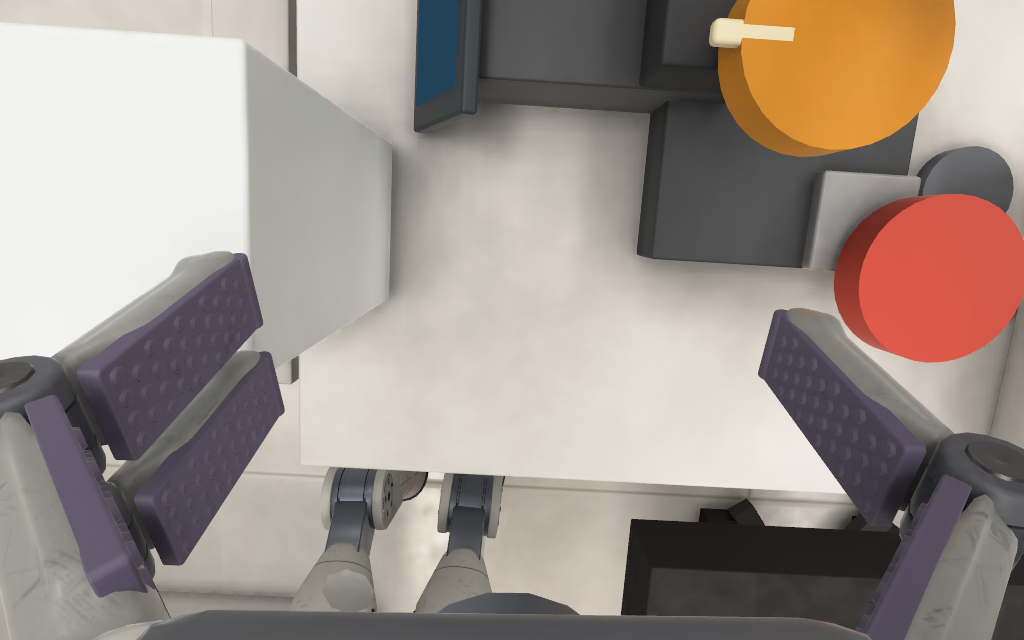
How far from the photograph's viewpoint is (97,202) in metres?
0.14

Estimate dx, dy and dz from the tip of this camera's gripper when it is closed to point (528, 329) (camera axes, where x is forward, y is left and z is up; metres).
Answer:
(0.198, -0.009, -0.001)

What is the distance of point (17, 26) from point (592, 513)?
126.5 centimetres

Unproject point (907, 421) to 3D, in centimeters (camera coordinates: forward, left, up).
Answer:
(9.2, -6.7, -1.7)

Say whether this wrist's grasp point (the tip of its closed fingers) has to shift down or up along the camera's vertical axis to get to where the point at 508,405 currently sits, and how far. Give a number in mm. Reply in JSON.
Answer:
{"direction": "down", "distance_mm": 49}

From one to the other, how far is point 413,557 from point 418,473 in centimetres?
32.7

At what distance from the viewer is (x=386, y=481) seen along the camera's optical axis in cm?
80.0

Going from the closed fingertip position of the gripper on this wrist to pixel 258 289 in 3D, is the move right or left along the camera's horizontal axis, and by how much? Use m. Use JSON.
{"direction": "left", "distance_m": 0.071}

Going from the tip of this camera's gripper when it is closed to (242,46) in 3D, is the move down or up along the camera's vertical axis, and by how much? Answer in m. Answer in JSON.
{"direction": "up", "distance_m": 0.072}

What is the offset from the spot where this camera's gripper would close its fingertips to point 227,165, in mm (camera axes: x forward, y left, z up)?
(7, 74, 44)

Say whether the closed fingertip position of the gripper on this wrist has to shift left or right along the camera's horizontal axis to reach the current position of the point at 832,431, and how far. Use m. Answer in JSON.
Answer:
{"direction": "right", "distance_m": 0.060}

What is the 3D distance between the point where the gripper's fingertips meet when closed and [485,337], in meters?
0.20

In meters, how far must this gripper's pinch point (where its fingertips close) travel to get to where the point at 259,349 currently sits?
0.07

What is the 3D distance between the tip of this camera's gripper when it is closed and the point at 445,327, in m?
0.20

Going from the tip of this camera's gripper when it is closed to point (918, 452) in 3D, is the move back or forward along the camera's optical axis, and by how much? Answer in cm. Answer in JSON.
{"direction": "back", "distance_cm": 4.7}

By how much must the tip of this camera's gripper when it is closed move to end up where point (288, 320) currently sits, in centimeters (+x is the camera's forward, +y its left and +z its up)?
(4.0, 7.2, 0.4)

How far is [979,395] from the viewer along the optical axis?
0.34 m

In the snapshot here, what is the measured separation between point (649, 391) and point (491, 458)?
0.353 ft

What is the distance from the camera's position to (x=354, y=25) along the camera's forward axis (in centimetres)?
30.0

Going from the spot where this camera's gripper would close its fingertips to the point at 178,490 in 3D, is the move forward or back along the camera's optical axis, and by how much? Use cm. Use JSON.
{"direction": "back", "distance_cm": 3.3}
